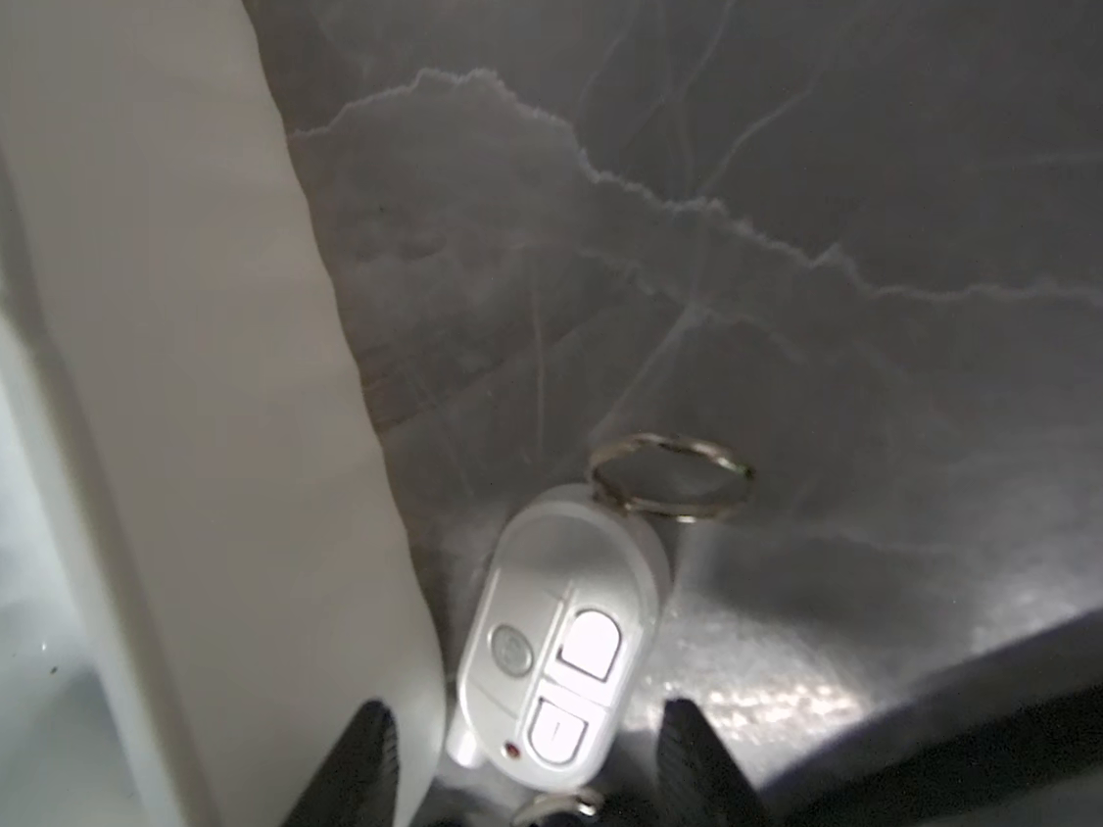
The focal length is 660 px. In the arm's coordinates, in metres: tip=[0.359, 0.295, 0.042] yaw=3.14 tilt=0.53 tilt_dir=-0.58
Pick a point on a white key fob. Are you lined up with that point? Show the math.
White key fob: pixel (572, 599)
Where the gripper would land: (551, 669)
Gap right in the image: about 0.003 m
Gap up in the image: about 0.012 m
Image right, in the arm's axes = (cos(yaw), sin(yaw)) = (cos(3.14), sin(3.14)) = (-1.000, 0.002)
Image up, in the arm's axes = (-sin(yaw), cos(yaw)) = (-0.002, -1.000)
Move = gap right * image right + gap up * image up = 0.003 * (-1.000, 0.002) + 0.012 * (-0.002, -1.000) = (-0.003, -0.012) m
New position = tip + move = (0.359, 0.295) + (-0.003, -0.012) = (0.356, 0.283) m
Distance to move = sqrt((-0.003)^2 + (-0.012)^2) = 0.012 m
Lined up (within 0.02 m)? 0.012 < 0.02, so yes
